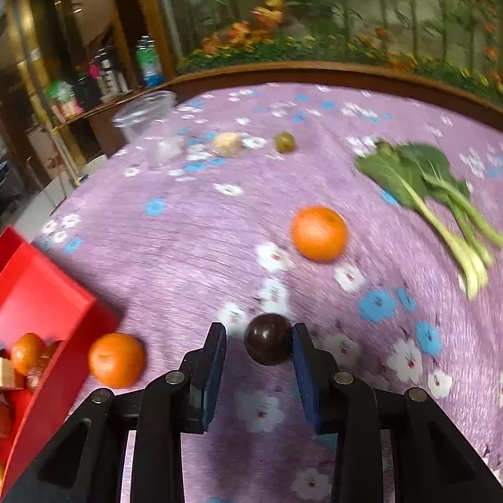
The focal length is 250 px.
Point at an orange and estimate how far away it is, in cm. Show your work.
Location: (319, 232)
Edges: (291, 224), (345, 242)
Span in the image = √((345 - 291)² + (242 - 224)²) = 57 px
Actual span ≈ 3.5 cm
Depth = focal length · actual span / span in the image = 250 · 3.5 / 57 = 15.4 cm
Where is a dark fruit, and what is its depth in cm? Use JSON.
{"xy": [267, 339], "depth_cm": 11.5}
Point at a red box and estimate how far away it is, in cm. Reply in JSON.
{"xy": [42, 308], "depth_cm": 15.8}
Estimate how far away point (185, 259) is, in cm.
17.5
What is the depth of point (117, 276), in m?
0.176
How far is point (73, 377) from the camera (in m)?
0.114
